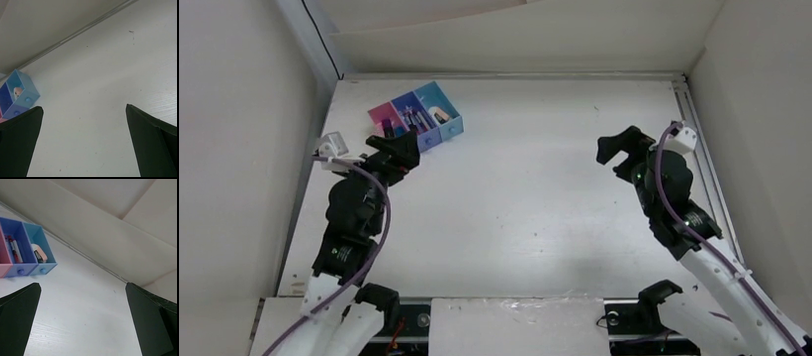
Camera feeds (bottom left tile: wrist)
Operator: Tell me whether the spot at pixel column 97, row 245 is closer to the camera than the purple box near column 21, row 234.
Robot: no
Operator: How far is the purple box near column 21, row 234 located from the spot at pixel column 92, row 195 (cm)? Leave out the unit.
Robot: 31
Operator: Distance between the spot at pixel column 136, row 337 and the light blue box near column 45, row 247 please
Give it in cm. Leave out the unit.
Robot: 60
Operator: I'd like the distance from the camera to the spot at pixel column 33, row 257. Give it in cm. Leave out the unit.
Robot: 43
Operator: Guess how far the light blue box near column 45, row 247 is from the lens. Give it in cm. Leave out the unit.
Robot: 52
